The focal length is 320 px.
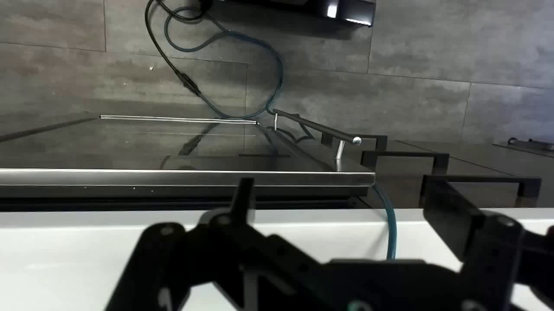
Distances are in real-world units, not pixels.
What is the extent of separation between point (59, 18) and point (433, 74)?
1348 mm

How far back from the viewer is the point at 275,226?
0.334 metres

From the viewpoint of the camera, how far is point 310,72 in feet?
3.860

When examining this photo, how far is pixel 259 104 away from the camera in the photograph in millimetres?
1165

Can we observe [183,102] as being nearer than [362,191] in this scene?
No

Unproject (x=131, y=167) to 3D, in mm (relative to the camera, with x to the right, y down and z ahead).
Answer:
(-164, 12, 352)

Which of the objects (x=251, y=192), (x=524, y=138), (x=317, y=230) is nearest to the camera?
(x=251, y=192)

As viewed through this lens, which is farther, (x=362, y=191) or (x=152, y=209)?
(x=362, y=191)

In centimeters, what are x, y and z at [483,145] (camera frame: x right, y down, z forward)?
(75.2, -4.0, 117.1)

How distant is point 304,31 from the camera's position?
1148mm

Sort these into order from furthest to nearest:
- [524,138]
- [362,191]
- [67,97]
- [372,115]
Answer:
[524,138] > [372,115] > [67,97] > [362,191]

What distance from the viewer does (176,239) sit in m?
0.103

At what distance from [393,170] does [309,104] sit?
52.6 cm

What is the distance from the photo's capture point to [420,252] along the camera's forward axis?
0.373 m

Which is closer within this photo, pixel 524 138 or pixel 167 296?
pixel 167 296

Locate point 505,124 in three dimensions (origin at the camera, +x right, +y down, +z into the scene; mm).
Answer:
(977, -141, 1376)

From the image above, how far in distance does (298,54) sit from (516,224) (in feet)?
3.666

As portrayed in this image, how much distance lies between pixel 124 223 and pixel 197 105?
86.0 centimetres

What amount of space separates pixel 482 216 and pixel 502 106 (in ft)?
5.012

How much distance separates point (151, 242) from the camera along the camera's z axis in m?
0.101

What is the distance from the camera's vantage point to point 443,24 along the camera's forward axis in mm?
1235

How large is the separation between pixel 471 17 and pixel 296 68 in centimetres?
73.4

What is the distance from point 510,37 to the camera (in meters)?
1.298
